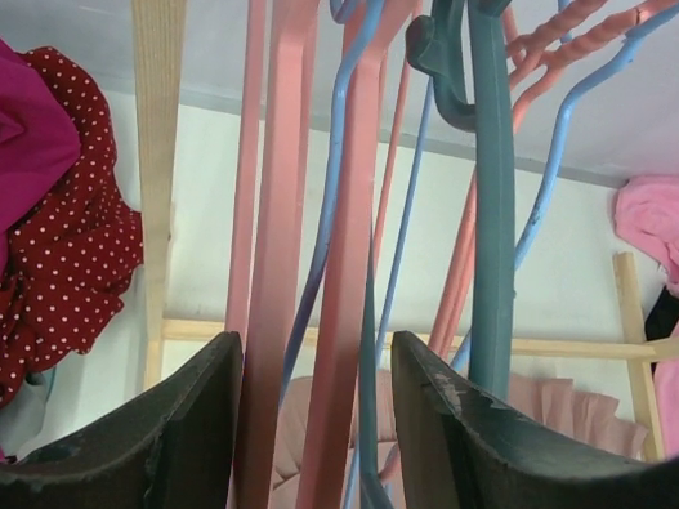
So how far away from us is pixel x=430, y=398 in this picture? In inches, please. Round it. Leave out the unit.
4
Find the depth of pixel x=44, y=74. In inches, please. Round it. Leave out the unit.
19
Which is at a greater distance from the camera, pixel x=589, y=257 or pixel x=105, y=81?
pixel x=589, y=257
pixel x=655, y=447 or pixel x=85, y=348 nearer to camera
pixel x=85, y=348
